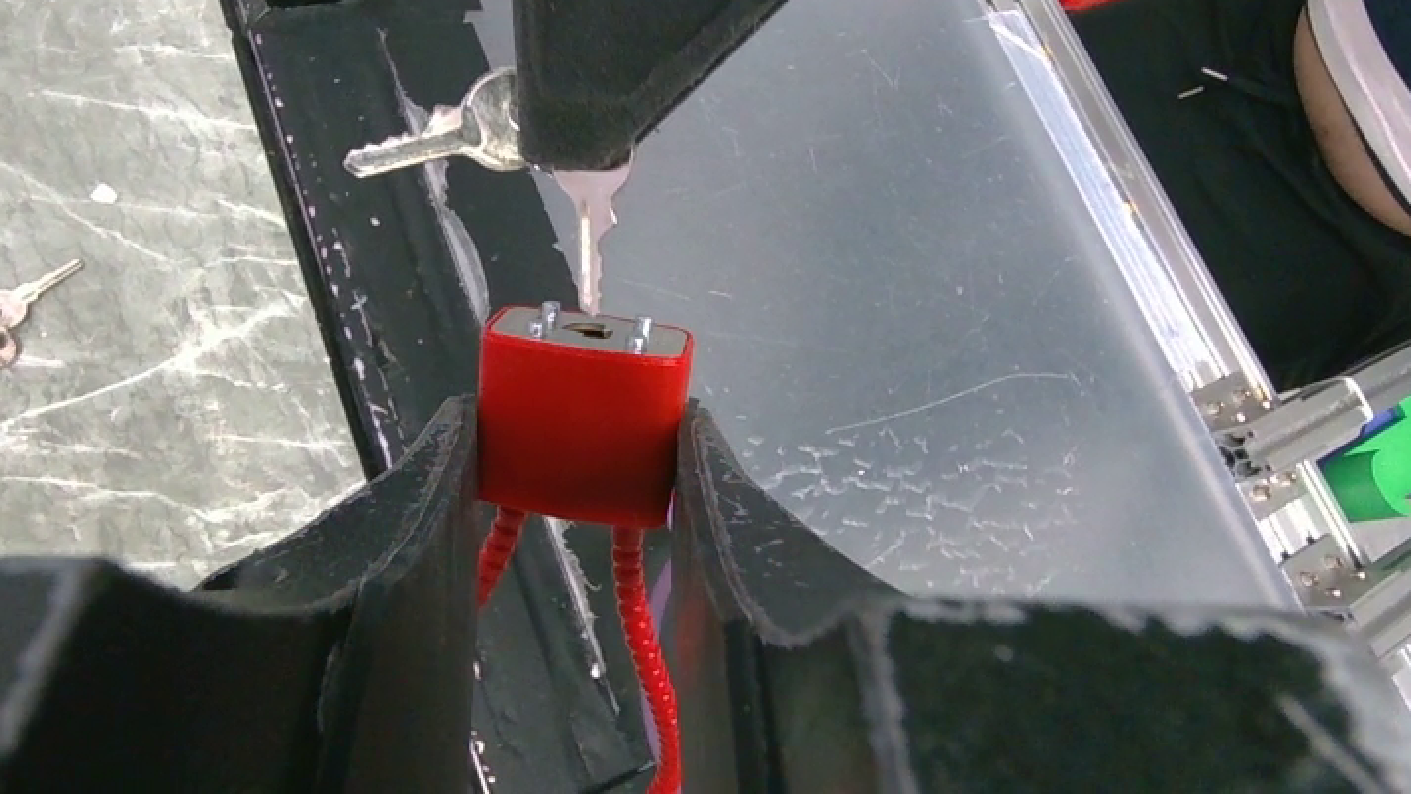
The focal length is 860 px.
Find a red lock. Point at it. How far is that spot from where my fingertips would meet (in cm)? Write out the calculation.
Where the fingertips would meet: pixel (592, 424), depth ≈ 14.9 cm
Red lock: pixel (578, 373), depth ≈ 13.0 cm
Forward = object depth - fingertip depth = 13.0 - 14.9 = -1.9 cm
Right of the fingertips ≈ -0.1 cm
Down from the fingertips ≈ -1.0 cm
Distance = √(forward² + right² + down²) = √((-1.9)² + (-0.1)² + (-1.0)²) = 2.1 cm
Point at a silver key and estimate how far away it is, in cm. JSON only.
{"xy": [470, 131], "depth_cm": 13.4}
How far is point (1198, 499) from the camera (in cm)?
53.8
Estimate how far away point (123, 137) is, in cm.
39.8
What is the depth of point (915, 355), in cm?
50.1
